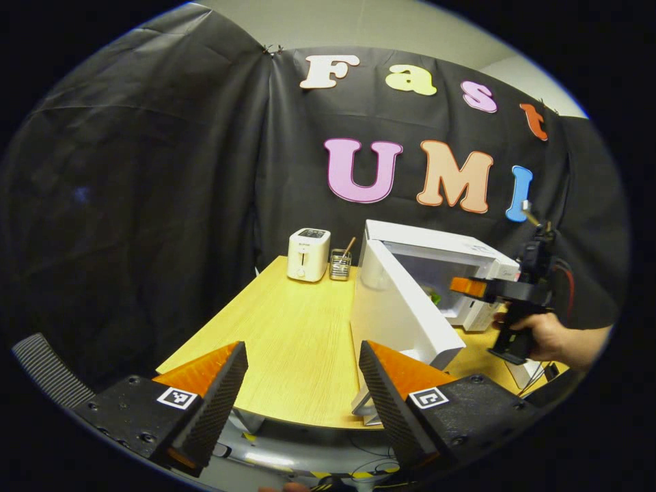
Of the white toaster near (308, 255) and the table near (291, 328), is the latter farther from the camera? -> No
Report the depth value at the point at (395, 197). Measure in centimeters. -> 83.5 centimeters
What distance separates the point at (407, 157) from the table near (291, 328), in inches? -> 31.5 inches
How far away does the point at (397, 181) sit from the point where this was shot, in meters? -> 0.811 meters
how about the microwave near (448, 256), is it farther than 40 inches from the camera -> No
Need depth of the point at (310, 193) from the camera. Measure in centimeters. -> 88.8 centimeters
